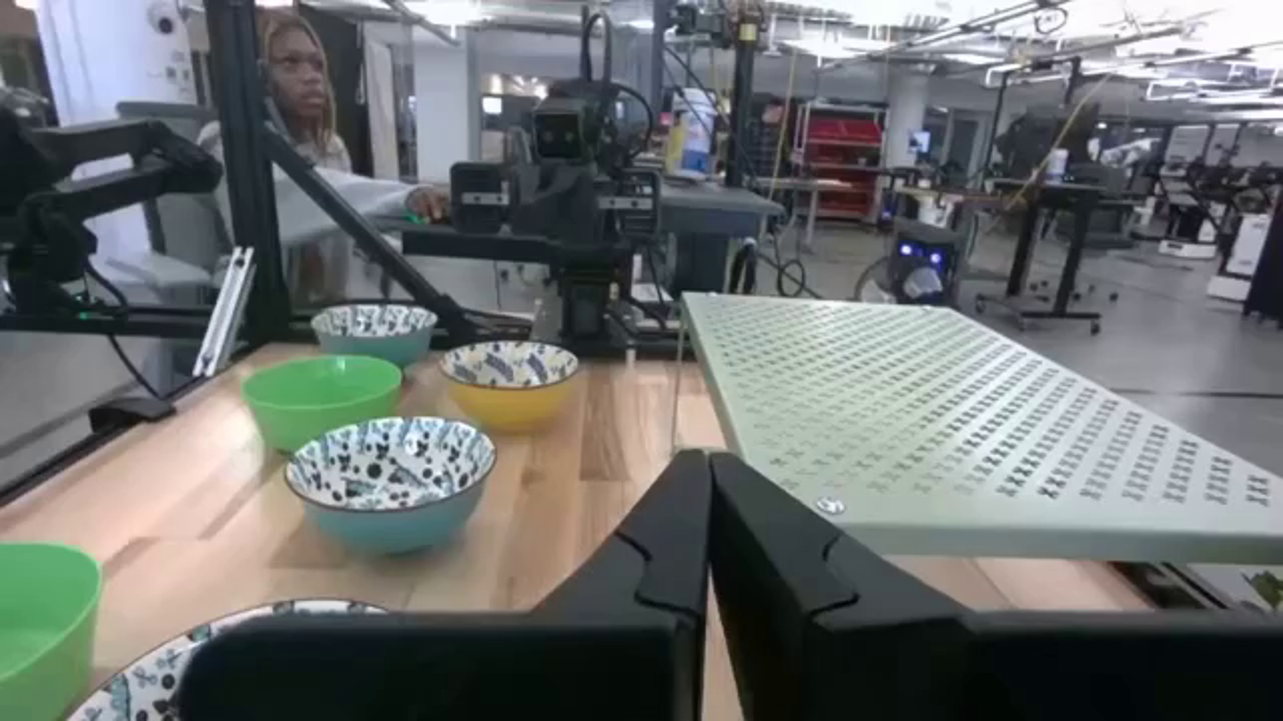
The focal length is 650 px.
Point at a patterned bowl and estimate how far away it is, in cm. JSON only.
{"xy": [492, 387], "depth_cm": 54.2}
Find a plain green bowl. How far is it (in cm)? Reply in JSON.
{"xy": [51, 577], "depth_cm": 30.6}
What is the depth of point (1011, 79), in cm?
403.5
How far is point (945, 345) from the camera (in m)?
0.41
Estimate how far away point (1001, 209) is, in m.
3.92
